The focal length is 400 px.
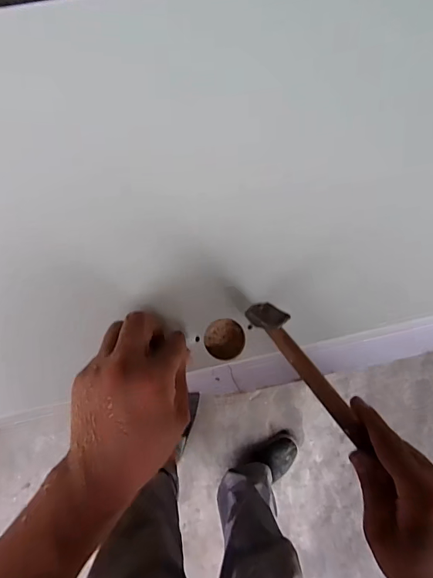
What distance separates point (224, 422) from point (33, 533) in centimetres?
96.1

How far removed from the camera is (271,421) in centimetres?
120.0

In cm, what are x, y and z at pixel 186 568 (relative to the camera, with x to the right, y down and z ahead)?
(-8.5, 77.5, 112.8)

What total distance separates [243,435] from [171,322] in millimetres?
929

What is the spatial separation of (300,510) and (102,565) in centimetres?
76.5

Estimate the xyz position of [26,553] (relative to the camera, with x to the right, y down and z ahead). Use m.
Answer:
(-0.118, 0.164, 0.251)

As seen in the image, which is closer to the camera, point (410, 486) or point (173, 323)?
point (410, 486)

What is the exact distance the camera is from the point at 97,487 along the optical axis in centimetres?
26.3

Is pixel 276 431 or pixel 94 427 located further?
pixel 276 431

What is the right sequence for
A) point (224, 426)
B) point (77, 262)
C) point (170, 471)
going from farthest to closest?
point (224, 426) → point (170, 471) → point (77, 262)

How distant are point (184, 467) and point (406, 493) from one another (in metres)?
0.981

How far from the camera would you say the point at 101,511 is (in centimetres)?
26.0

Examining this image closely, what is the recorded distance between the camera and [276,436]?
119.3 cm

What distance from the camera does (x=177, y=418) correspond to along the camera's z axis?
0.945 feet

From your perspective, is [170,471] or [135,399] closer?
[135,399]

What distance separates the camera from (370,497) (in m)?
0.309

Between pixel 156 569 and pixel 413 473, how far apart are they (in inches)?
19.41

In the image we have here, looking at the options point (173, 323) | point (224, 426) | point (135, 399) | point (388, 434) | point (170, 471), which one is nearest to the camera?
point (135, 399)

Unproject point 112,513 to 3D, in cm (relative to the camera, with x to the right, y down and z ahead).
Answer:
(-6.7, 14.5, 26.2)

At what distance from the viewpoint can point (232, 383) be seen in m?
0.374

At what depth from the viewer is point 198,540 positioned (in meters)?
1.154

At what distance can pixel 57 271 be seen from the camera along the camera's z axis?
0.762 meters

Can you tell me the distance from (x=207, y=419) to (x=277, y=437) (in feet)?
0.696
